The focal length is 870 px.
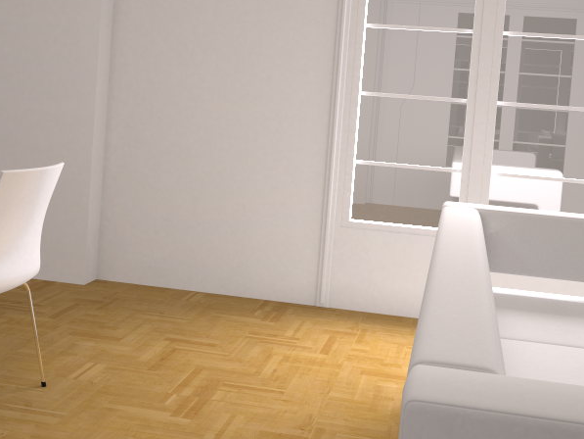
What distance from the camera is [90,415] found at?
3.35m

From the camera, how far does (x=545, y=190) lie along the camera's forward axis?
16.4 ft

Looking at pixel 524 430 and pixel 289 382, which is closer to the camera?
pixel 524 430

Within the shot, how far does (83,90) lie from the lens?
5240mm

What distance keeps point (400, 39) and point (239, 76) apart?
3.27 ft

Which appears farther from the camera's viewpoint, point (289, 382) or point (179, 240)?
point (179, 240)

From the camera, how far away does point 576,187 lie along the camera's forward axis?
4975mm

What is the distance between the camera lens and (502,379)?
1358 mm

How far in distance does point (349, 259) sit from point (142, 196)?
135cm

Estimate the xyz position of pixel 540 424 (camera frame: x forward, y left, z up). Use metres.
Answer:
(1.22, -0.34, -0.28)

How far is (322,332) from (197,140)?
145 centimetres

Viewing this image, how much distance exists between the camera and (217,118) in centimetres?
528

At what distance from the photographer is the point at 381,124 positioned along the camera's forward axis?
514 centimetres

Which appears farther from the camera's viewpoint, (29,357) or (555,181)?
(555,181)

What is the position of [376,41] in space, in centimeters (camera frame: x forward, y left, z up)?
(509, -50, 105)

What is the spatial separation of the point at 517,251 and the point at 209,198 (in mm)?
2295

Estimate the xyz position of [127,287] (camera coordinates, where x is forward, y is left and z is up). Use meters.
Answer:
(5.41, 1.02, -0.42)

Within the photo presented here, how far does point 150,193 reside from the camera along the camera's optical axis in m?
5.43

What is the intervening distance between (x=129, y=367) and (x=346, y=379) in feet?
3.19

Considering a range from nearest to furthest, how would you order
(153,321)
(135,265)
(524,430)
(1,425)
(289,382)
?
(524,430) → (1,425) → (289,382) → (153,321) → (135,265)

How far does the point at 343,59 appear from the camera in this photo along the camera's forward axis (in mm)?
5071

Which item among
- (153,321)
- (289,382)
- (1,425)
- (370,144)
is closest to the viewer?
(1,425)

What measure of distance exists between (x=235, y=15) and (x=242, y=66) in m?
0.31
